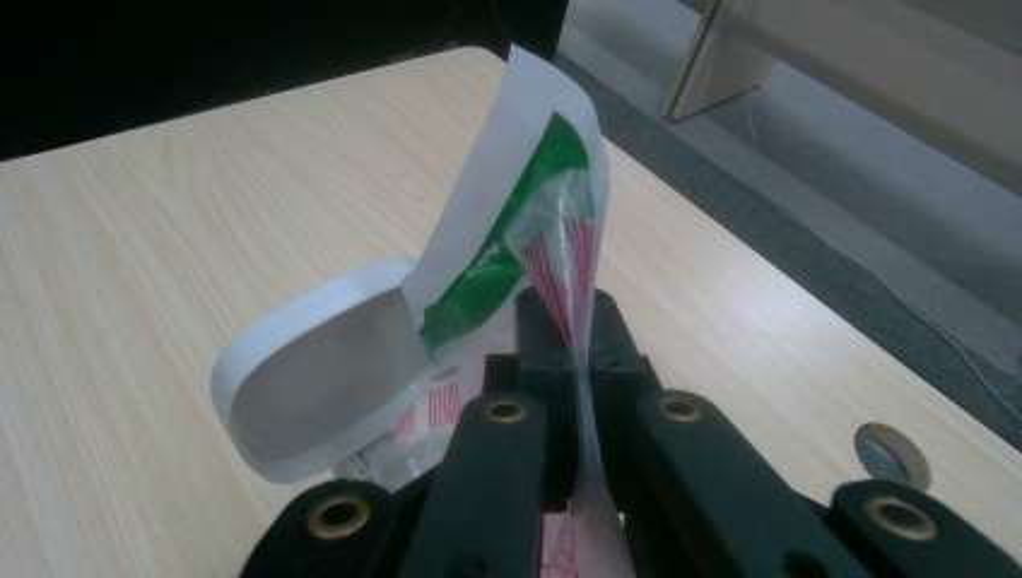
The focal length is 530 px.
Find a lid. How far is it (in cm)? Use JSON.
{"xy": [316, 369], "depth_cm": 14.8}
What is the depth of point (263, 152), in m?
0.43
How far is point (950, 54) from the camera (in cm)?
110.4
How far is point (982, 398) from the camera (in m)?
1.15
